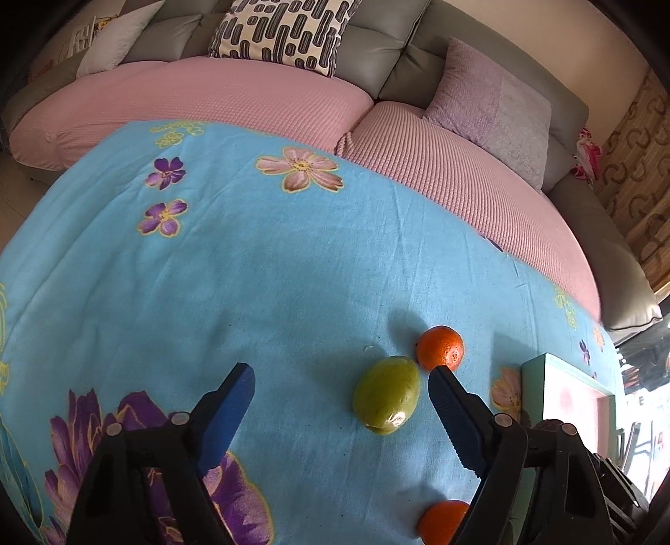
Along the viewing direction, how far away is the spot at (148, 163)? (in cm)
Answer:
It's roughly 17.6 centimeters from the lens.
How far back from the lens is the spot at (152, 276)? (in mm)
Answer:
It's 139 millimeters away.
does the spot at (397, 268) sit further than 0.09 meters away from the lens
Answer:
yes
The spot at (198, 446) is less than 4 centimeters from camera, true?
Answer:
no
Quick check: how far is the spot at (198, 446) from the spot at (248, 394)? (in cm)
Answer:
About 4.3 centimeters apart.
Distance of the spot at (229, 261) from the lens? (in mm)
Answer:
That's 163 millimeters.
